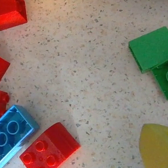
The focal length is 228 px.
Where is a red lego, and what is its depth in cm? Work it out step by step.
Pixel: (49, 151)
Endpoints: (36, 139), (60, 165)
Span in pixels = sqrt((60 - 36)^2 + (165 - 139)^2) = 35 px
Real span ≈ 3.1 cm
Distance = focal length * real span / span in pixels = 228 * 3.1 / 35 = 20.2 cm
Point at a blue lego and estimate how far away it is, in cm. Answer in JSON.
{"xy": [8, 138], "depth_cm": 21.8}
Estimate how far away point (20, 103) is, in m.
0.248
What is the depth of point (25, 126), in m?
0.224
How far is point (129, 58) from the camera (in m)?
0.231
